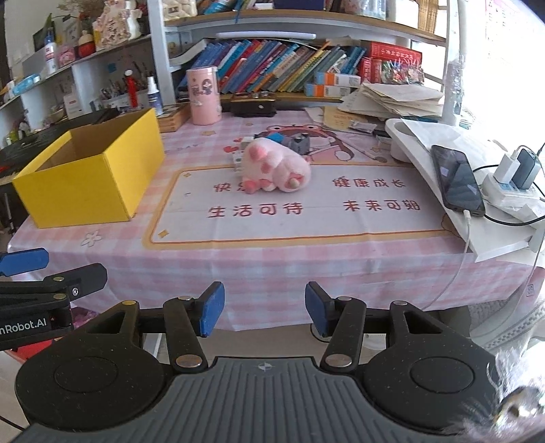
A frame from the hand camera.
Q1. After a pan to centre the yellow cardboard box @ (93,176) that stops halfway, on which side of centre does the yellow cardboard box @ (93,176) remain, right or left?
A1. left

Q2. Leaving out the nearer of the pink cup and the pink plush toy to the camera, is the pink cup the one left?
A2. yes

